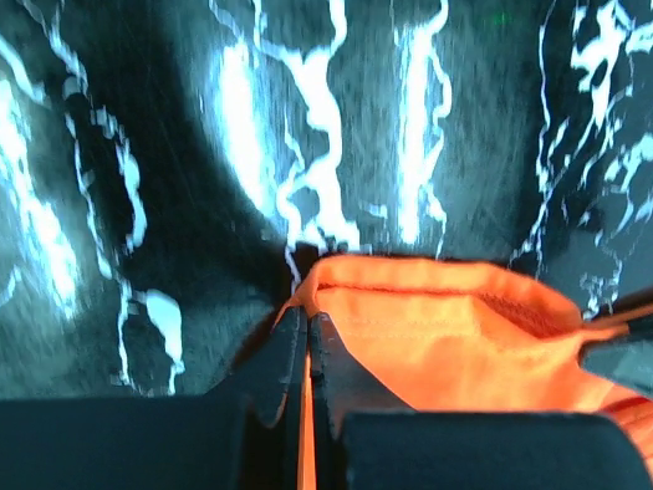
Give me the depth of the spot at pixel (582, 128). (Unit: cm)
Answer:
17 centimetres.
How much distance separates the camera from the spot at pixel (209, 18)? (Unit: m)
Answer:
0.11 metres.
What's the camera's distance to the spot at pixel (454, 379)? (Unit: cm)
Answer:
19 centimetres.
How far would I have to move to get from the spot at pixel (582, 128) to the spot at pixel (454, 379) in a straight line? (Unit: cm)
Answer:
10 centimetres.
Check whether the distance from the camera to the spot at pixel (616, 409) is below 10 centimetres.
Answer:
No.
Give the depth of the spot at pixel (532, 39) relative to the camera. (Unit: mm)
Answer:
144 millimetres.
